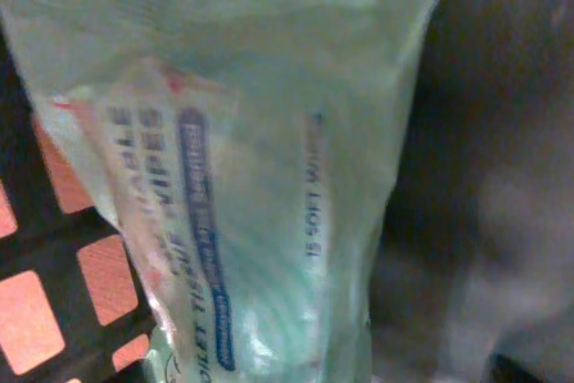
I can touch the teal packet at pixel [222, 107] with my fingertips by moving 1 centimetre left, 6 centimetres up and 1 centimetre back.
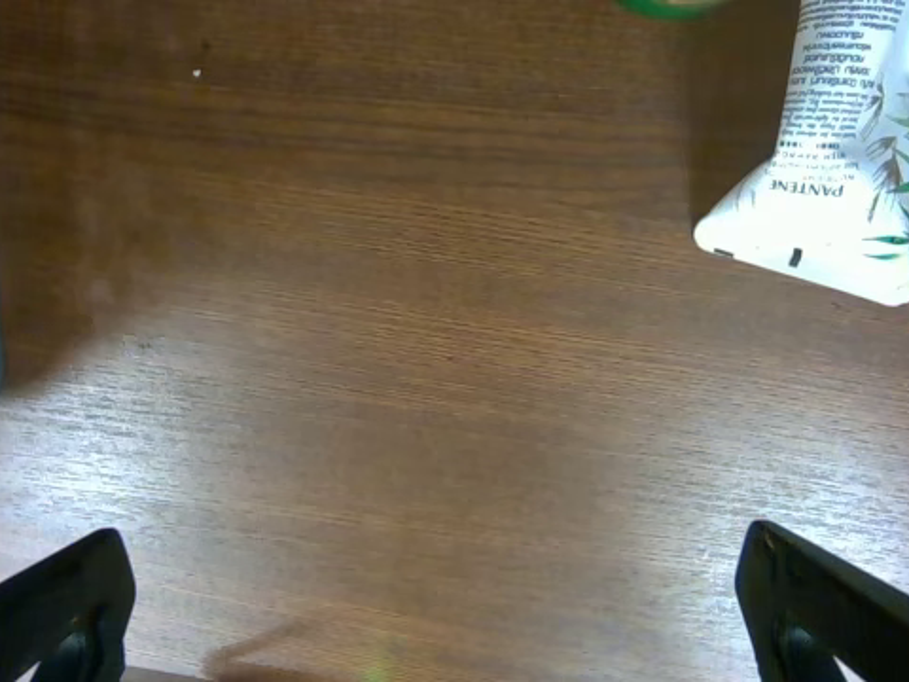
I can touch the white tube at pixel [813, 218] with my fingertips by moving 13 centimetres right, 2 centimetres up and 13 centimetres forward.
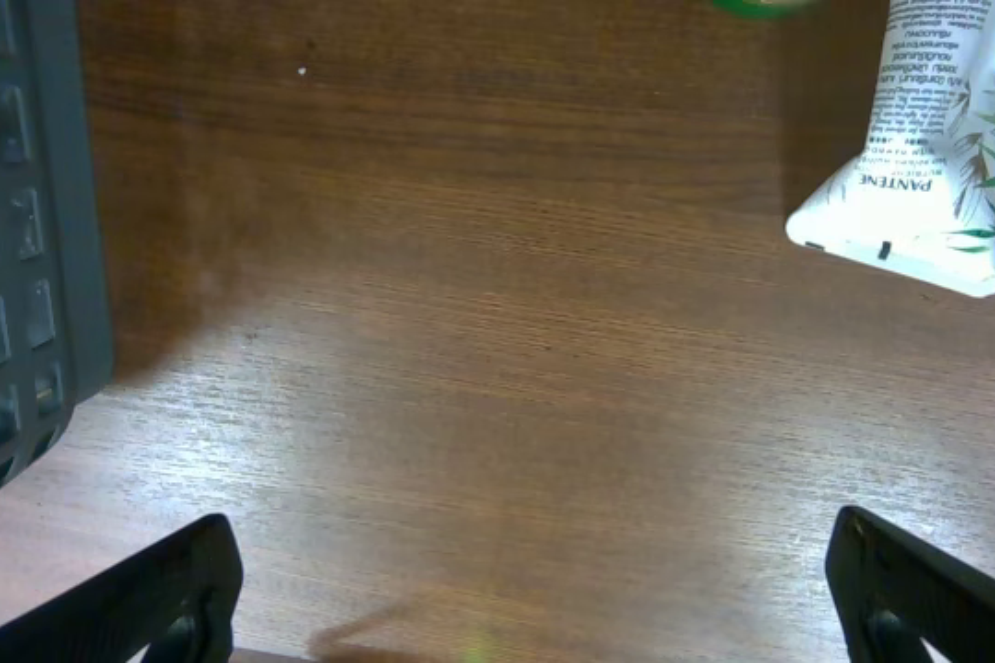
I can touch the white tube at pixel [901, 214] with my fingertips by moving 13 centimetres right, 2 centimetres up and 13 centimetres forward.
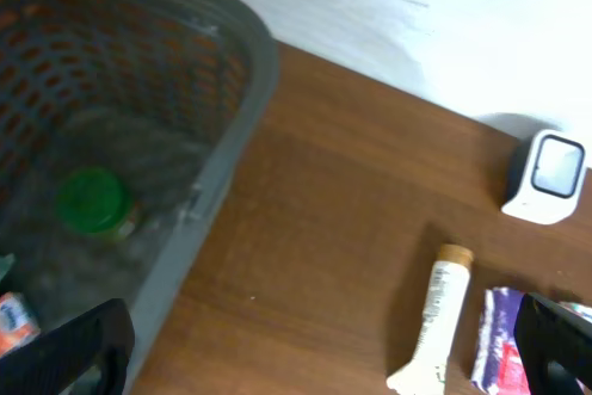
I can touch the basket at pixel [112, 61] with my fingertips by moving 23 centimetres left, 0 centimetres up and 37 centimetres forward.
